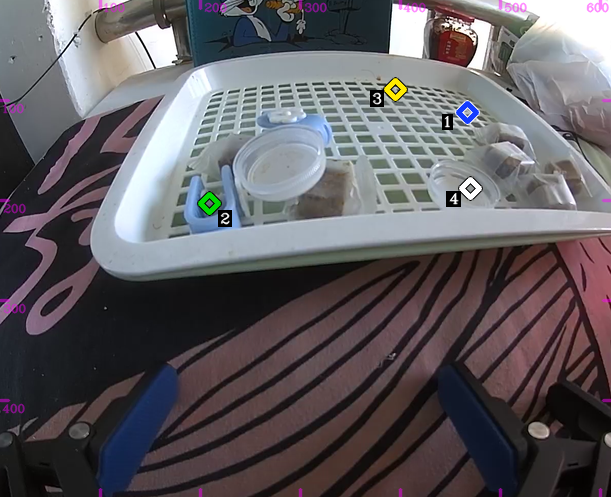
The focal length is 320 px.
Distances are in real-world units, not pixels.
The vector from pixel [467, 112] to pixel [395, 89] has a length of 7.2 cm.
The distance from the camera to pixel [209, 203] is 13.8 cm.
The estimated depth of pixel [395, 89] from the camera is 26.7 cm.
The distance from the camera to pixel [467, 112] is 24.4 cm.
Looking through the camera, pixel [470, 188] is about 15.9 cm away.
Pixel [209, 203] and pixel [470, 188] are 14.0 cm apart.
